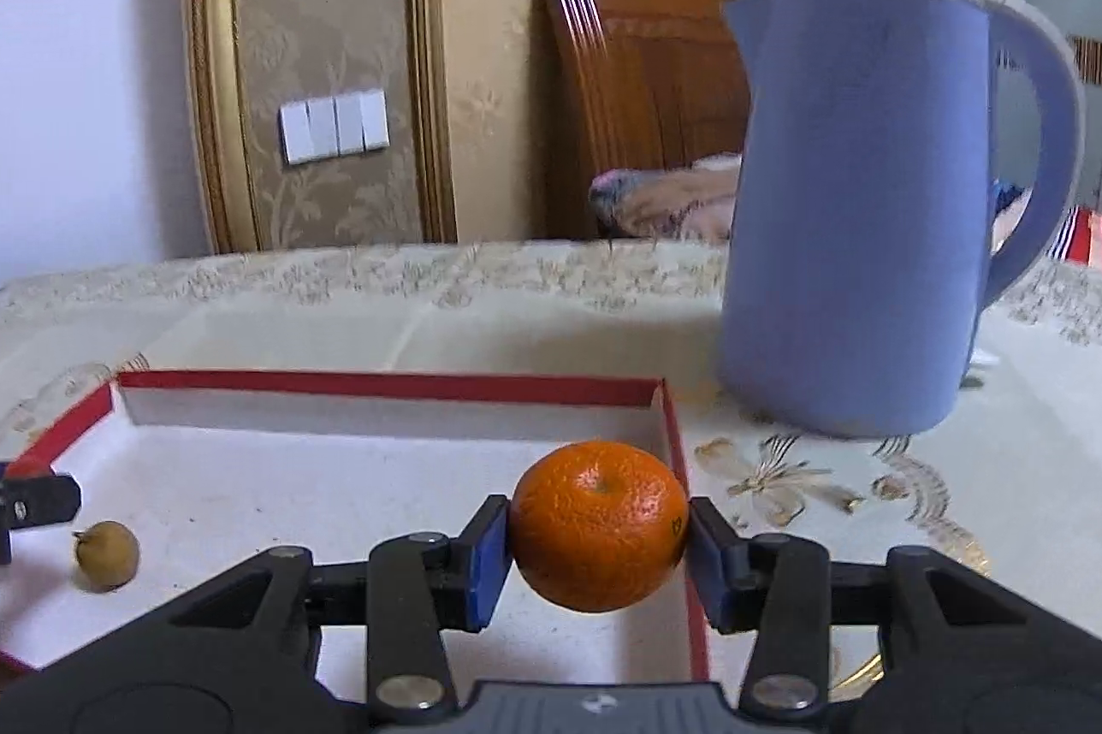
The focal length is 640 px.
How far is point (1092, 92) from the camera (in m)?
2.301
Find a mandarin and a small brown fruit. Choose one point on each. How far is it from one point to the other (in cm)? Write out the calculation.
Mandarin: pixel (600, 525), depth ≈ 12.3 cm
Small brown fruit: pixel (106, 555), depth ≈ 19.6 cm
Difference in the image plane ≈ 20.9 cm
Depth difference = 19.6 - 12.3 = 7.3 cm
Straight-line distance = √(difference in the image plane² + depth difference²) = √(20.9² + 7.3²) = 22.1 cm
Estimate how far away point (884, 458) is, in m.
0.291
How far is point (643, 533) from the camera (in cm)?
12.3
